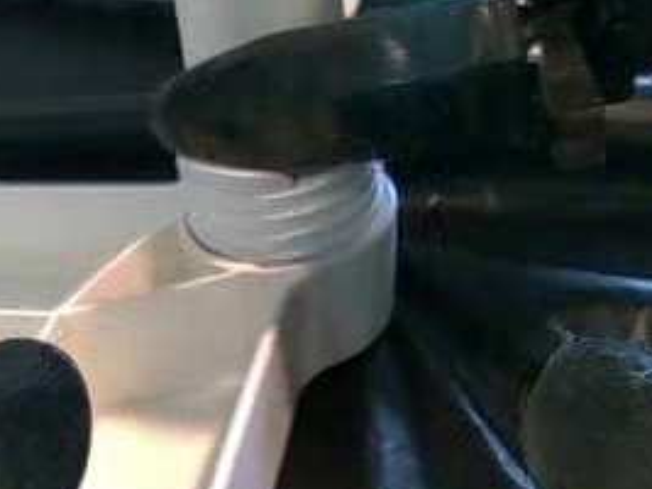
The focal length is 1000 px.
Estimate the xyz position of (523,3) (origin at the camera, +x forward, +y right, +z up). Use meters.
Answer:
(0.176, 0.034, 0.041)

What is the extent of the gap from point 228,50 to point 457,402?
0.298 feet

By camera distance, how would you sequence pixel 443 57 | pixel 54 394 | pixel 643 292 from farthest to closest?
pixel 643 292 → pixel 443 57 → pixel 54 394

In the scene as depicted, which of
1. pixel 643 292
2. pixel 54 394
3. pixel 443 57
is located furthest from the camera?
pixel 643 292

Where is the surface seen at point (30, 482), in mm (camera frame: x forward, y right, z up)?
(83, -26, -21)

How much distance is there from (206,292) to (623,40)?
0.307 ft

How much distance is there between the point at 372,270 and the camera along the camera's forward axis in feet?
0.73

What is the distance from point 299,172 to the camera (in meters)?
0.20

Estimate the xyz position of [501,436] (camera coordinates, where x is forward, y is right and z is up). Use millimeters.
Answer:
(210, 37, -41)

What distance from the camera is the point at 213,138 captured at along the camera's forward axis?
0.19m

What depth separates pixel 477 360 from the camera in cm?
22.8

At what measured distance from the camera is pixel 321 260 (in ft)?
0.69

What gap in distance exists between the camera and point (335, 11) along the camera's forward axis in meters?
0.20

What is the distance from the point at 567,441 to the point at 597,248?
170mm

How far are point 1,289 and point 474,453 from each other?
0.412ft

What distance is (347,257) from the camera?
214 mm

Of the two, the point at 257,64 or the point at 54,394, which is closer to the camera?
the point at 54,394

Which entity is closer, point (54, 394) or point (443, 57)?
point (54, 394)

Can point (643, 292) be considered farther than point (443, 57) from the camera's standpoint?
Yes

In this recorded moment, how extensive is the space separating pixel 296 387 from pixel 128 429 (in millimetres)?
38

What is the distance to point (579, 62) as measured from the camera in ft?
0.57

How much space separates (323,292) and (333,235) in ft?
0.04

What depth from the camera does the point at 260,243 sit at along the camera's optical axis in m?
0.21
